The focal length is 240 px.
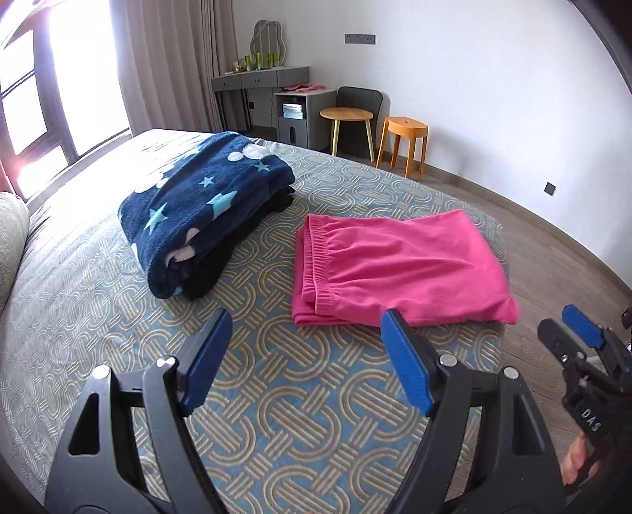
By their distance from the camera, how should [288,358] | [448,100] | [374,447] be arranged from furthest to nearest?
[448,100] > [288,358] > [374,447]

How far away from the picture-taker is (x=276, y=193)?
418 mm

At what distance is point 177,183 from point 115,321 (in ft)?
0.80

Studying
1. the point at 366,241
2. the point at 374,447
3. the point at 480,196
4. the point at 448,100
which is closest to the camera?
the point at 374,447

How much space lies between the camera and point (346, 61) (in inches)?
58.29

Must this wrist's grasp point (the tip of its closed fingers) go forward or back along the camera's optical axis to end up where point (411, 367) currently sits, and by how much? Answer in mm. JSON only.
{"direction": "back", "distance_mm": 52}

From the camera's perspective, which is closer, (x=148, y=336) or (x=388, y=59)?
(x=148, y=336)

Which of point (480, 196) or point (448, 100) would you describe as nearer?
point (448, 100)

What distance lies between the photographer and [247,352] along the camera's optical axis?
10.09 inches

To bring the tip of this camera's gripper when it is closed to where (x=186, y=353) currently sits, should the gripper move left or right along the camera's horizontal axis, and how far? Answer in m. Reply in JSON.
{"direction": "left", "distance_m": 0.045}

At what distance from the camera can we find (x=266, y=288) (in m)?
0.32

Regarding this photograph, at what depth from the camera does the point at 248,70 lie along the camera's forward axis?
5.886 ft

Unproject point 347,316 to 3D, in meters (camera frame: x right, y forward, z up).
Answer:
(0.045, 0.250, -0.070)

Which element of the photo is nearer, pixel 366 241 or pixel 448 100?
pixel 366 241

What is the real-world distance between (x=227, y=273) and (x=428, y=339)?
0.28 m

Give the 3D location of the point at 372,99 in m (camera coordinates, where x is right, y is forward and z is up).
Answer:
(0.518, 1.555, 1.160)

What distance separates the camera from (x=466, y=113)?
1.22m

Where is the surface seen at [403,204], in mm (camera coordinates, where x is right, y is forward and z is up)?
(186, 427, 87)

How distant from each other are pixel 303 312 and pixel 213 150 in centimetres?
32.5

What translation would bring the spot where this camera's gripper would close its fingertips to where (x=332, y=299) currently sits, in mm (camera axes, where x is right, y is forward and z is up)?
(29, 122, -16)

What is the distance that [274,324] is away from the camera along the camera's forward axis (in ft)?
0.92

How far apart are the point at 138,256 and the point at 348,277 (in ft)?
0.93

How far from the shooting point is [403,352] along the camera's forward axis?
8.7cm

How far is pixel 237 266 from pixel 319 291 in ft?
0.47

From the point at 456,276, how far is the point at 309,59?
85.29 inches

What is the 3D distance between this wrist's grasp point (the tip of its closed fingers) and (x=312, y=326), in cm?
15.3

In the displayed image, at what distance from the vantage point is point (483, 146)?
4.218 ft
